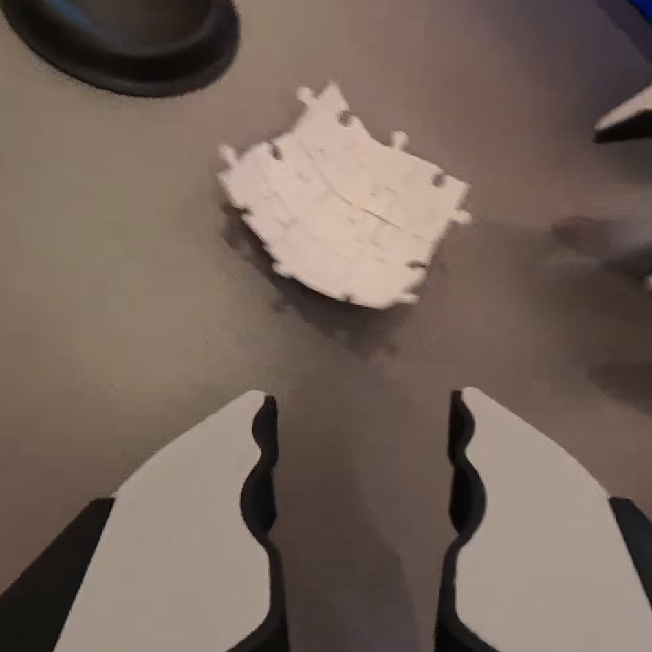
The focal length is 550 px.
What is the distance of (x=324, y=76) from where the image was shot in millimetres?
282

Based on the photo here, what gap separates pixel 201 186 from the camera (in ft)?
0.78

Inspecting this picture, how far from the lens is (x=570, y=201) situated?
0.29 m

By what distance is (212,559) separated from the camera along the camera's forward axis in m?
0.08

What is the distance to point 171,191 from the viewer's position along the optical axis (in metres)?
0.23

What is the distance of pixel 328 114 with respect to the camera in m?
0.25

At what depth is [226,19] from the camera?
26.9 centimetres

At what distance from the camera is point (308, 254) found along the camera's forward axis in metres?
0.22

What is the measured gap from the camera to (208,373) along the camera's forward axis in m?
0.20
